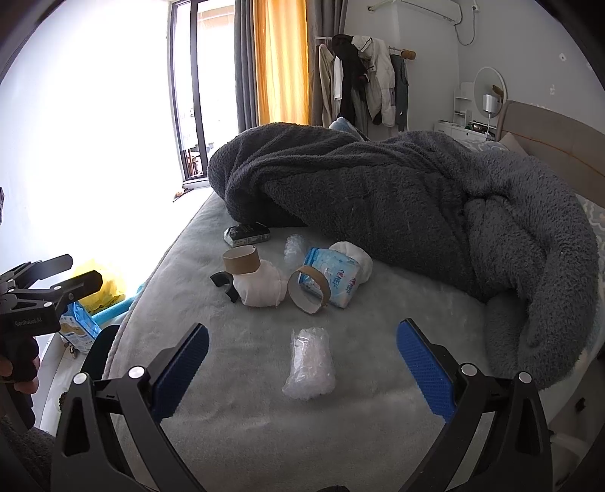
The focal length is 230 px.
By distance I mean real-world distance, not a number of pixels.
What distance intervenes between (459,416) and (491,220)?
289 mm

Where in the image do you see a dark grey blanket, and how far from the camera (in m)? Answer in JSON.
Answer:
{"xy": [396, 197], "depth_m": 0.334}

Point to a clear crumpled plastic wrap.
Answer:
(309, 363)

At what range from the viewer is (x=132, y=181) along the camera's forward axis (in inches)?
51.53

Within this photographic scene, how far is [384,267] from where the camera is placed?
341 mm

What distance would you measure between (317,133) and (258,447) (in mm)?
530

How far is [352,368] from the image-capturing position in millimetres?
200

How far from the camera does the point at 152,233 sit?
1.43m

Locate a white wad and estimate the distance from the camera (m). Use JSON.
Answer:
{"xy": [261, 288], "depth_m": 0.255}

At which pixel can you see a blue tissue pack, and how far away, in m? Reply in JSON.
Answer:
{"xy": [331, 276], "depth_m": 0.274}

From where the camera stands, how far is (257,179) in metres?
0.38

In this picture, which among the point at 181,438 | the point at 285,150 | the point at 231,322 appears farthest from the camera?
the point at 285,150

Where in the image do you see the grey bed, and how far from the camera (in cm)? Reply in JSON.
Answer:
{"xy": [241, 408], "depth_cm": 16.4}

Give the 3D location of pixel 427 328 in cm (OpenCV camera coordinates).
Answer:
(14.6, 8.5, 23.4)

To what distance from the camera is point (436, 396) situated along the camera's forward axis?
0.06 meters

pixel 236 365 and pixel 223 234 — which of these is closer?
pixel 236 365

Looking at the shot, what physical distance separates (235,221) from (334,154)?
0.803ft

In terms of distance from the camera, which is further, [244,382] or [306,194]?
[306,194]

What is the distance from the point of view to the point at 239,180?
15.11 inches

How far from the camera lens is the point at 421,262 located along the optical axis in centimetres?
30.8

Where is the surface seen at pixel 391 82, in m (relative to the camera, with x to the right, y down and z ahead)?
(0.752, -1.454, 1.443)

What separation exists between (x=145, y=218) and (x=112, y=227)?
40.8 cm

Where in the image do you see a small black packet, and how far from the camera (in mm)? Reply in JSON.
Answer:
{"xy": [246, 233], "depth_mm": 393}
